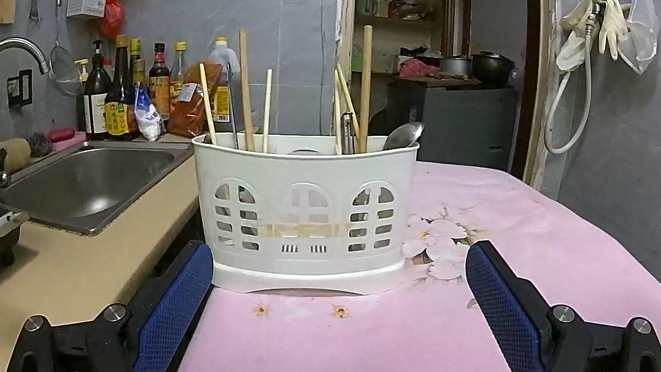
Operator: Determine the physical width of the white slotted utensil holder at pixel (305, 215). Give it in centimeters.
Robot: 17.2 cm
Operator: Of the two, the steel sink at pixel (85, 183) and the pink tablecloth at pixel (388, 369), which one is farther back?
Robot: That would be the steel sink.
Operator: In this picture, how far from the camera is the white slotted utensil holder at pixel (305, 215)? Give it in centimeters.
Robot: 23.9 cm, roughly.
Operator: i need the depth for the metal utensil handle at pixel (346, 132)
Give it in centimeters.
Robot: I'd estimate 29.2 cm.
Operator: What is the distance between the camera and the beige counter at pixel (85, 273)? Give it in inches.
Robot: It's roughly 8.9 in from the lens.
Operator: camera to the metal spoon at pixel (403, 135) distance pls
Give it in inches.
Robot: Maybe 10.4 in.
